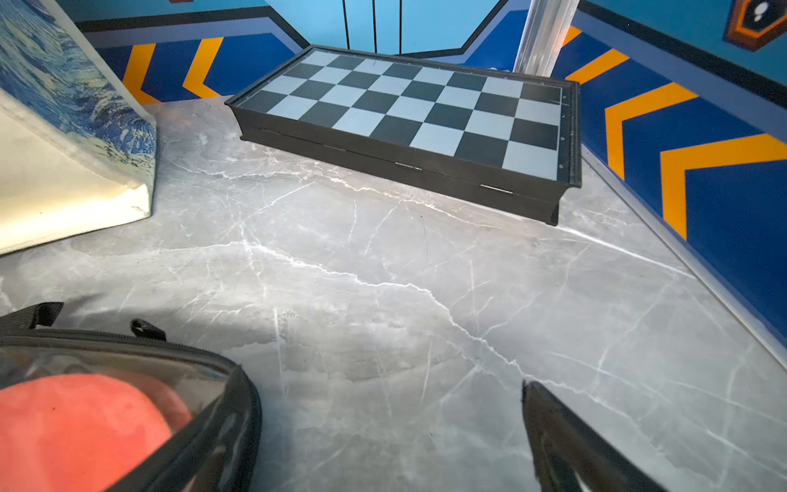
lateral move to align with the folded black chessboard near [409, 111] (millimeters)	right by 19
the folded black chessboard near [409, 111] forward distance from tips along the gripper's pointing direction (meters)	0.211
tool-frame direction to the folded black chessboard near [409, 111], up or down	up
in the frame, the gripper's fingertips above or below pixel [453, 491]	above
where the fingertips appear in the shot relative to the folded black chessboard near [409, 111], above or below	below
